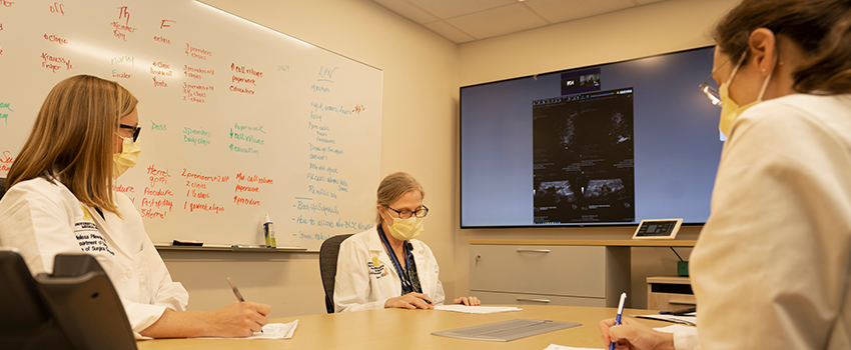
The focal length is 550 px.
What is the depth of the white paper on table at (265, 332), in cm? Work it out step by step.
Opposite edges: (195, 338), (298, 323)
Real size ~ 26.0 cm
Size in pixels = sqrt((298 - 195)**2 + (338 - 323)**2) = 104 px
Distance = focal length * real size / size in pixels = 550 * 26.0 / 104 = 137.5 cm
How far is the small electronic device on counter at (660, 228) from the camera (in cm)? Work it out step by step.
Opposite edges: (631, 238), (682, 219)
Real size ~ 33.4 cm
Size in pixels = sqrt((682 - 631)**2 + (238 - 219)**2) = 54 px
Distance = focal length * real size / size in pixels = 550 * 33.4 / 54 = 340.2 cm
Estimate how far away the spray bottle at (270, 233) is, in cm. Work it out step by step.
Opposite edges: (266, 213), (271, 248)
Real size ~ 19.1 cm
Size in pixels = sqrt((271 - 266)**2 + (248 - 213)**2) = 35 px
Distance = focal length * real size / size in pixels = 550 * 19.1 / 35 = 300.1 cm
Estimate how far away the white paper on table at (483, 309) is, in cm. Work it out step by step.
Opposite edges: (434, 307), (520, 310)
Real size ~ 31.4 cm
Size in pixels = sqrt((520 - 434)**2 + (310 - 307)**2) = 86 px
Distance = focal length * real size / size in pixels = 550 * 31.4 / 86 = 200.8 cm
